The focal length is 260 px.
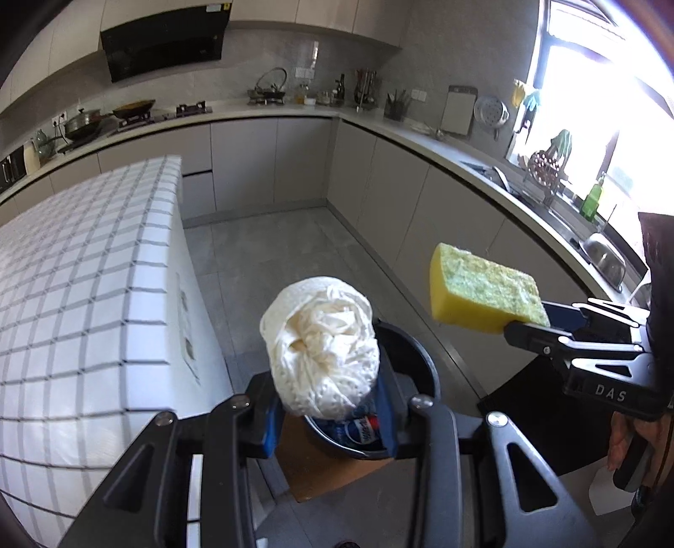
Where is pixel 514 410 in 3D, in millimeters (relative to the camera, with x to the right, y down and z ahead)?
(792, 526, 782)

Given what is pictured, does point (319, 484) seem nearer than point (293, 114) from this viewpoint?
Yes

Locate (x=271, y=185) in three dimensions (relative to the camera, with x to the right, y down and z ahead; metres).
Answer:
(-0.402, -0.719, 1.695)

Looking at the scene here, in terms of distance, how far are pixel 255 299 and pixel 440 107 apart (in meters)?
1.71

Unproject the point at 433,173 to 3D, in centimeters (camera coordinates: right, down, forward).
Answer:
(46.1, -49.7, 98.0)

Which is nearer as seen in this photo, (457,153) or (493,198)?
(493,198)

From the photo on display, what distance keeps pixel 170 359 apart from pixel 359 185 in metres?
1.56

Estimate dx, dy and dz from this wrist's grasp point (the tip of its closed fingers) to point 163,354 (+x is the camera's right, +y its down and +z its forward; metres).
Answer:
(-0.122, 0.015, 0.027)

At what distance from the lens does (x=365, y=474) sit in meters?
0.45

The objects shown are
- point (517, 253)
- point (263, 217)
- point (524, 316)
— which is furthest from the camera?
point (263, 217)

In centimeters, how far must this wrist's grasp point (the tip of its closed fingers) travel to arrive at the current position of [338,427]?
33.9

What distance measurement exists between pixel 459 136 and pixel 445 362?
4.450 feet

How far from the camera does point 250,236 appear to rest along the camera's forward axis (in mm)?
1642

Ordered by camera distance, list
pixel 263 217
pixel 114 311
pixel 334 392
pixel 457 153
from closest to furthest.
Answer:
pixel 334 392 < pixel 114 311 < pixel 457 153 < pixel 263 217

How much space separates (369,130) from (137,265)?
1.48 metres

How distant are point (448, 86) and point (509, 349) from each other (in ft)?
5.28

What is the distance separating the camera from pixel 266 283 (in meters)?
1.36

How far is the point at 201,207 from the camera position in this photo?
1.56 metres

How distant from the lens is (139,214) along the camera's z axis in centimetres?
27.0

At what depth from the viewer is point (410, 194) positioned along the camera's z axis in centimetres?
115.4

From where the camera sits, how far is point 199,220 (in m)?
1.62

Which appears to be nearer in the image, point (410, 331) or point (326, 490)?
point (326, 490)

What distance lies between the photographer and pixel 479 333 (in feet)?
3.21

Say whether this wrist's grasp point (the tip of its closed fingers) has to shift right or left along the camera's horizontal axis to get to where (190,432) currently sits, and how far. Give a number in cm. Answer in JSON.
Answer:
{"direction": "left", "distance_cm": 4.2}

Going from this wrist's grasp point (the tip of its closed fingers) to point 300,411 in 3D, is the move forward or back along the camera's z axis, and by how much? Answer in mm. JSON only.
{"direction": "back", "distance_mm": 49}

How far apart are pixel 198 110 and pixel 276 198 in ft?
2.90

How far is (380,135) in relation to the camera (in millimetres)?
1222
